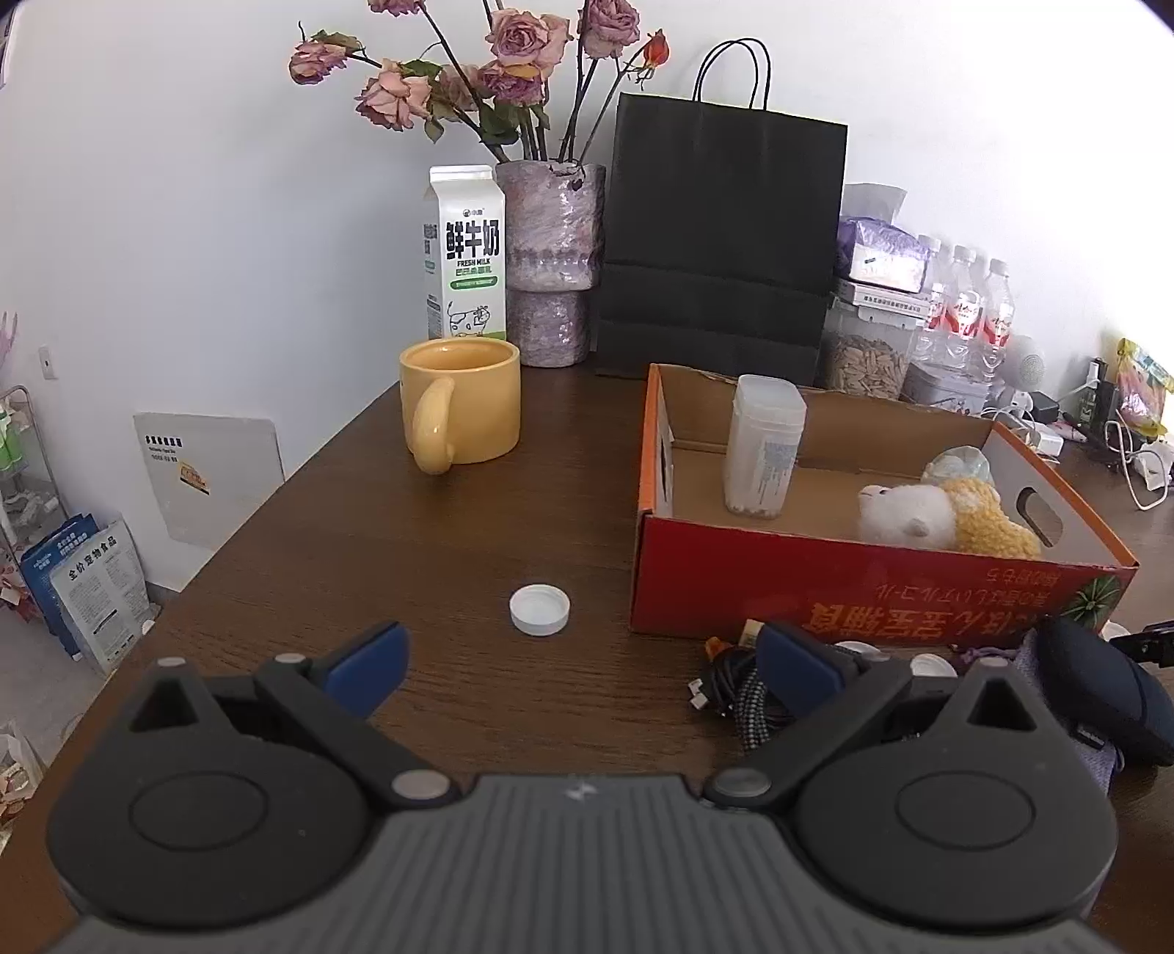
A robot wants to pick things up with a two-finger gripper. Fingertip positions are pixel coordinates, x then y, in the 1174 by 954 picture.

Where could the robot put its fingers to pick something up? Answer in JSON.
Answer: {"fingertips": [[539, 661], [543, 575]]}

